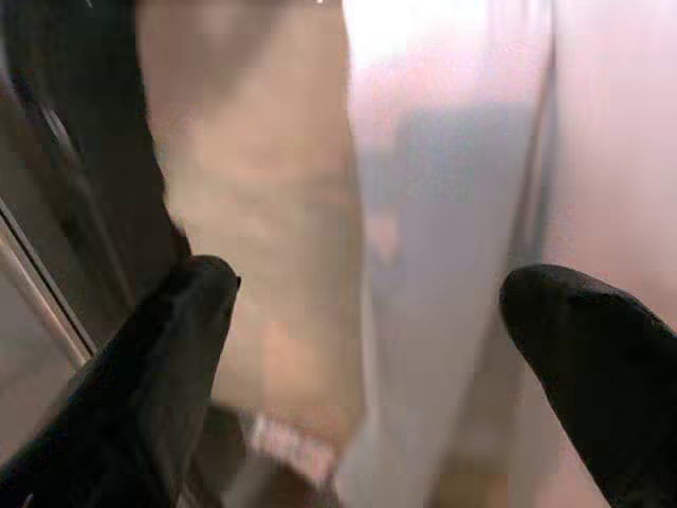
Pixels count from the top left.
- Looking at this photo, what's the depth of pixel (511, 46)?
A. 10.1 cm B. 5.6 cm C. 1.7 cm D. 3.1 cm
- A
- I'd like the distance from the camera to pixel (597, 378).
A. 7.5 cm B. 4.1 cm
- A
- What distance separates pixel (643, 321) from the camera?
A. 3.5 cm B. 6.9 cm C. 13.8 cm
- B
